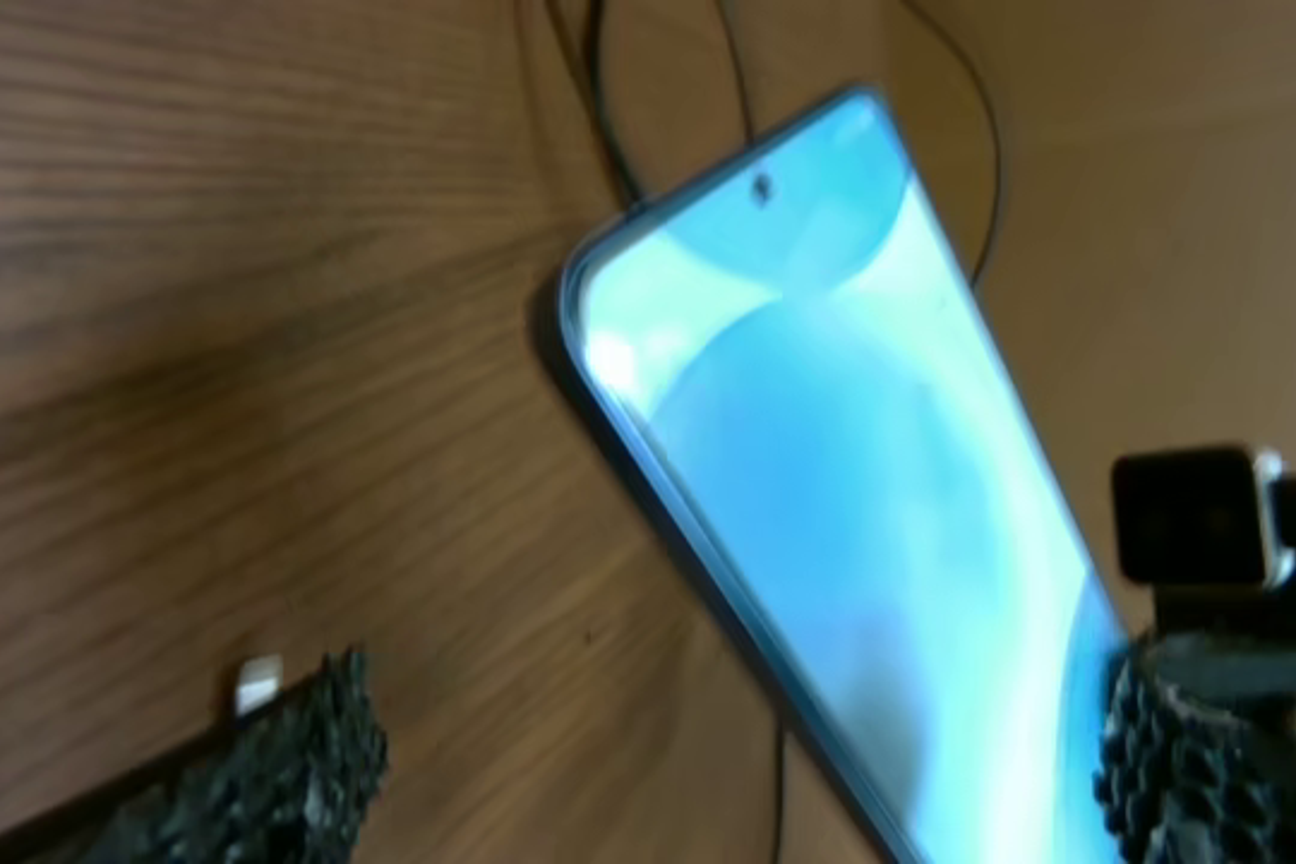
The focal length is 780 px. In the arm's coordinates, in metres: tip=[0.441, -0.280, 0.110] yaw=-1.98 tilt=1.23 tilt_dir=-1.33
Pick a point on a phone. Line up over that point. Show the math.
Phone: at (788, 236)
Spot straight below the gripper: (156, 650)
Offset right in the image ~ 0.000 m
Offset up in the image ~ 0.060 m
Image right, in the arm's axes = (cos(yaw), sin(yaw)) = (cos(-1.98), sin(-1.98)) = (-0.398, -0.917)
Image up, in the arm's axes = (-sin(yaw), cos(yaw)) = (0.917, -0.398)
Move = offset right * image right + offset up * image up = 0.000 * (-0.398, -0.917) + 0.060 * (0.917, -0.398) = (0.055, -0.024) m
Target = tip + move = (0.441, -0.280) + (0.055, -0.024) = (0.496, -0.304) m
Length of the move = sqrt(0.055**2 + (-0.024)**2) = 0.060 m
Lined up already (within 0.02 m)? 0.060 >= 0.02, so no
